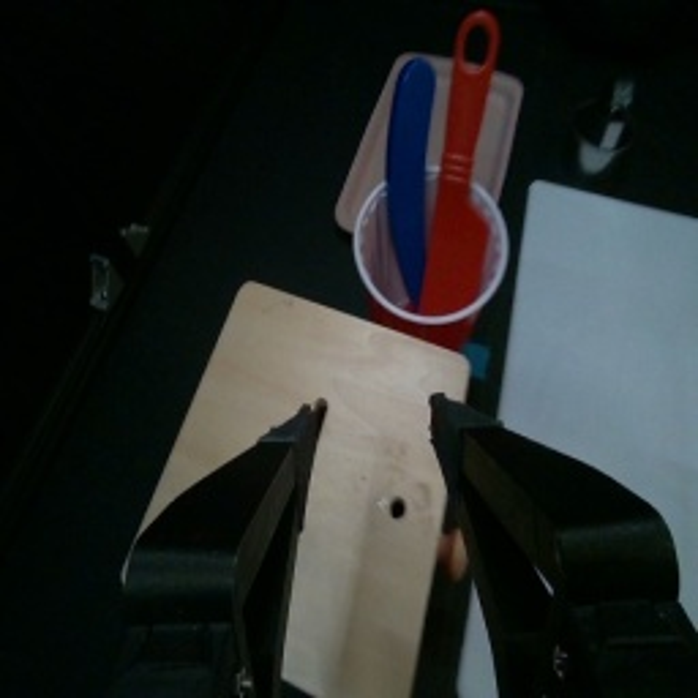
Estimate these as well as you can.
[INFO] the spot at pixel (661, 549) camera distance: 6.9 cm
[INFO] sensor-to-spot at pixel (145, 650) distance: 7.0 cm
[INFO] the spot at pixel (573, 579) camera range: 6.9 cm
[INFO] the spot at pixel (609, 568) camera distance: 6.9 cm
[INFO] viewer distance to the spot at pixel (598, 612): 6.9 cm
